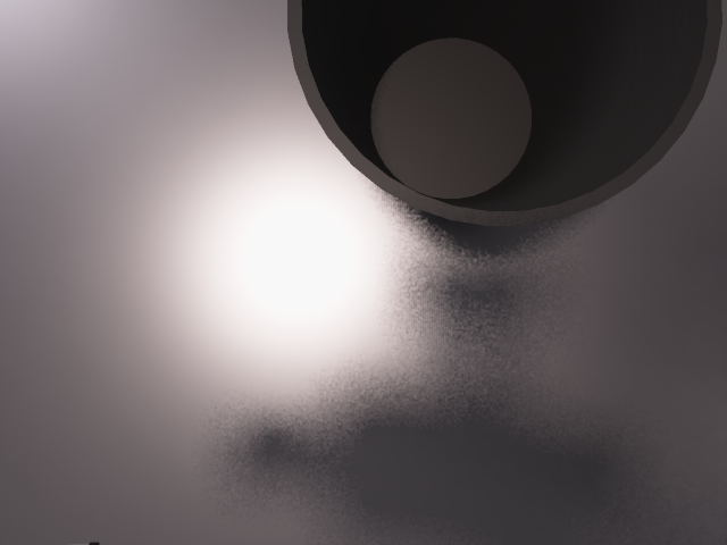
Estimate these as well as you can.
Please tell me the depth of the cup located at x=503, y=95 as seen from the camera. [cm] Use a full sentence.
From the viewpoint of this photo, the cup located at x=503, y=95 is 25.2 cm away.
How far would I have to move to get from point x=108, y=494 to the cup located at x=503, y=95 in a straight line in cm? Use a full sentence.
The 3D distance between point x=108, y=494 and the cup located at x=503, y=95 comes to 19.8 cm.
How far is point x=518, y=299 away from point x=226, y=455 in cm? Use a full sentence.
Point x=518, y=299 and point x=226, y=455 are 11.8 cm apart.
Estimate depth: point x=518, y=508. [cm] Use a full sentence.
From the lens, point x=518, y=508 is about 25.6 cm away.
